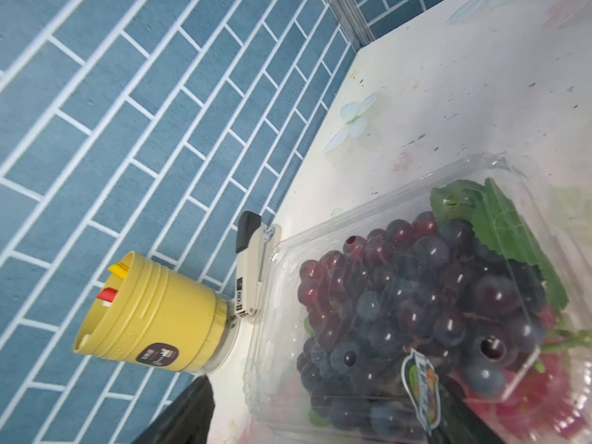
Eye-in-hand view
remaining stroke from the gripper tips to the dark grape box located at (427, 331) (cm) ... 2.5
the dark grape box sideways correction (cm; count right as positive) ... 5.3
